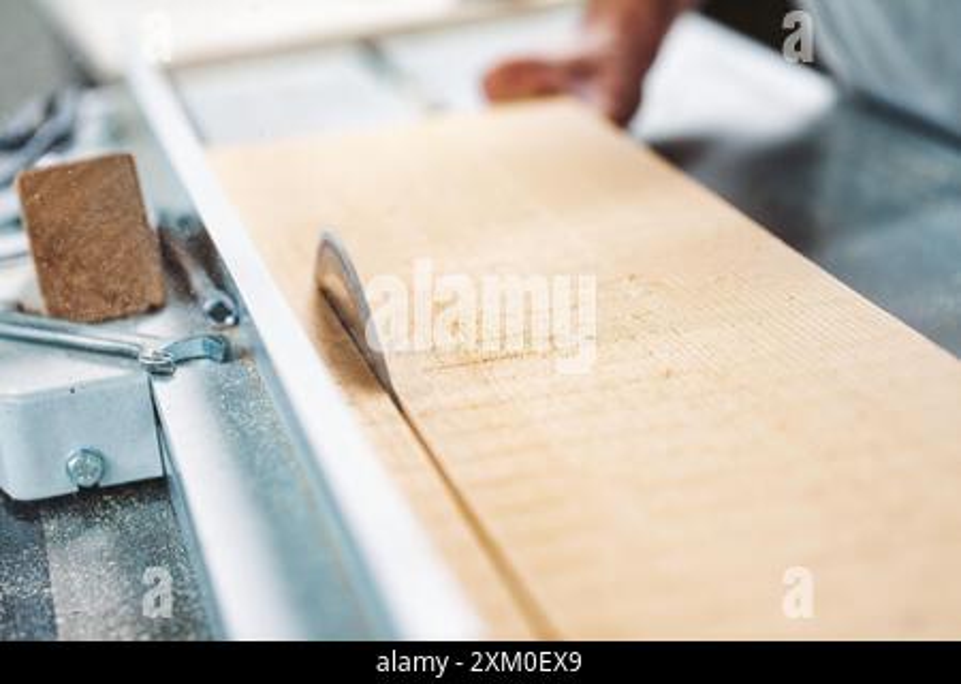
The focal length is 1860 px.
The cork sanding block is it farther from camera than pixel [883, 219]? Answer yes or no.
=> No
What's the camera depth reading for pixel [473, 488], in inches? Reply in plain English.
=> About 27 inches from the camera.
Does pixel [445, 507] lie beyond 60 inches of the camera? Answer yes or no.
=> No
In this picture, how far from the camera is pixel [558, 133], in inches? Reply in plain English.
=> Somewhere near 41 inches.
